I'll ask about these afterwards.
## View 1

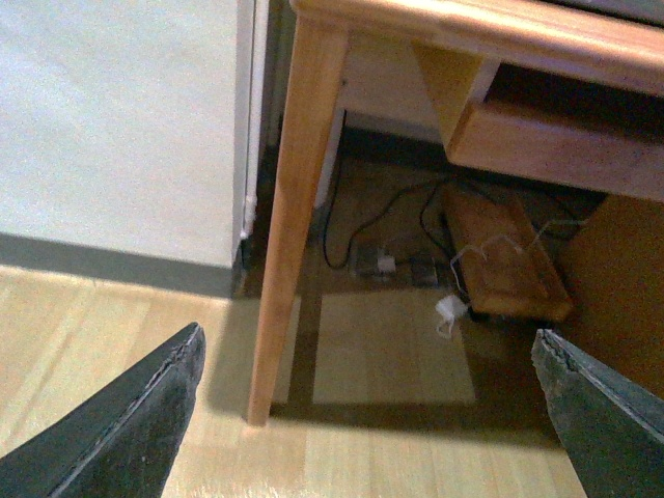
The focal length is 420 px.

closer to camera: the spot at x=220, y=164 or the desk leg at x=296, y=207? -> desk leg at x=296, y=207
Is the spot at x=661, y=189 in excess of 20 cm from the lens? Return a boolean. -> True
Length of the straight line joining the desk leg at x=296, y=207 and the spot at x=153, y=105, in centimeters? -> 39.8
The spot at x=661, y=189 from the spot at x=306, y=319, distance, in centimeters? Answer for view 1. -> 75.0
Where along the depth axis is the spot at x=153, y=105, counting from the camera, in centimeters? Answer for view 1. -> 65.1
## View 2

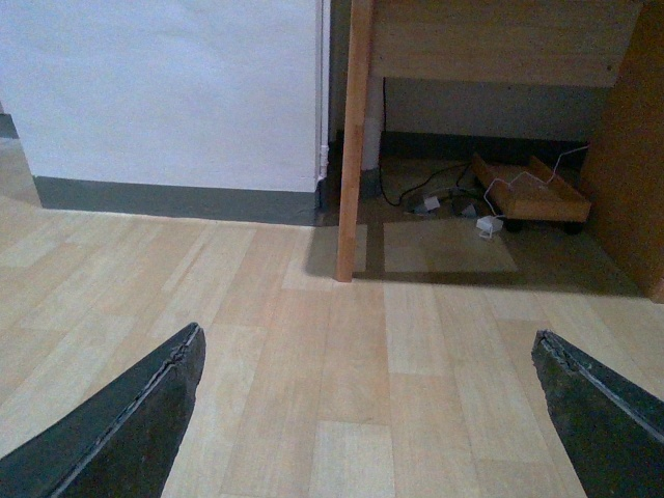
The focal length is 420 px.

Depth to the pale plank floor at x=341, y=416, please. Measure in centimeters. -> 68.9
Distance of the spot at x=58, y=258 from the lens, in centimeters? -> 106.1
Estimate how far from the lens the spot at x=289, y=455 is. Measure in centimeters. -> 62.5
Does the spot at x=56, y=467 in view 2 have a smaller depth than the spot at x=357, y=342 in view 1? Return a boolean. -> True
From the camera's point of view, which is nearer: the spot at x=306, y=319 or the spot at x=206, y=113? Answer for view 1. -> spot at x=206, y=113
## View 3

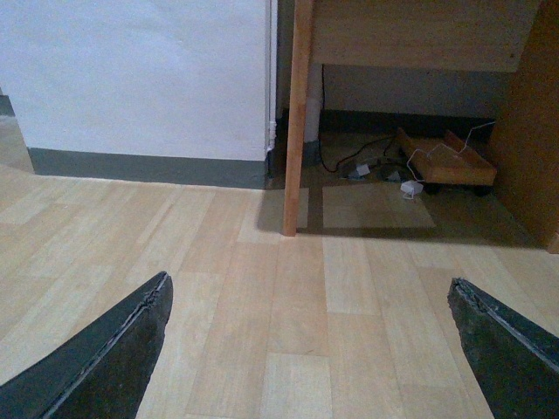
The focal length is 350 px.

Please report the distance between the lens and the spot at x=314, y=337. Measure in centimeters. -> 71.5
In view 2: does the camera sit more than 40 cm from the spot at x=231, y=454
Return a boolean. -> True
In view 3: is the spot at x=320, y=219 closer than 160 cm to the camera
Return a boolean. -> True
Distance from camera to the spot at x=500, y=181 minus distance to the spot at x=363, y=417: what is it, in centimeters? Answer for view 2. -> 67.1
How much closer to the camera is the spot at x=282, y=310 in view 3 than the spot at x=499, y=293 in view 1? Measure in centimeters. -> 25.9
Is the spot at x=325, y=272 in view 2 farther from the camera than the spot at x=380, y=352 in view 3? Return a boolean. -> True
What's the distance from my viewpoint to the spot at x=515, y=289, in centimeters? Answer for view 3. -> 85.5
